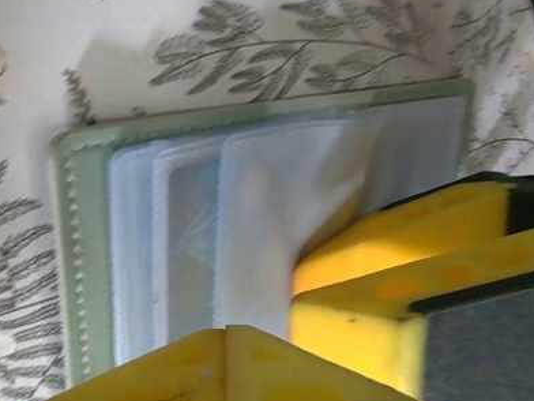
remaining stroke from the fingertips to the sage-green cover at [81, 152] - 3.0 cm
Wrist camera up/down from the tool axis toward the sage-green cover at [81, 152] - up
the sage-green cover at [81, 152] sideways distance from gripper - left by 3.0 cm
